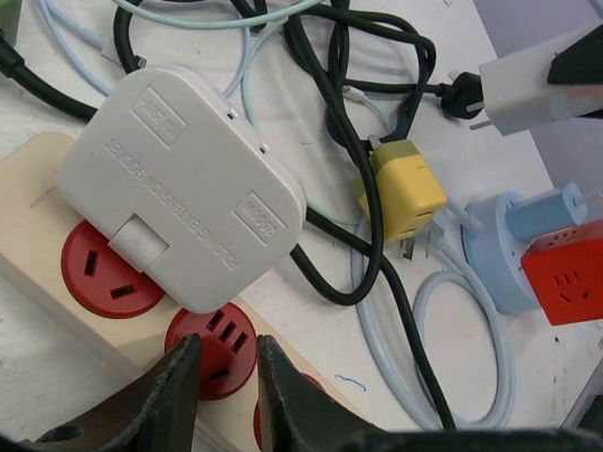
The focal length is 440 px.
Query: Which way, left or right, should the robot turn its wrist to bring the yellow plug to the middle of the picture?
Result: right
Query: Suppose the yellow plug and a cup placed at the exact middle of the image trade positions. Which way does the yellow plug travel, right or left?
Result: left
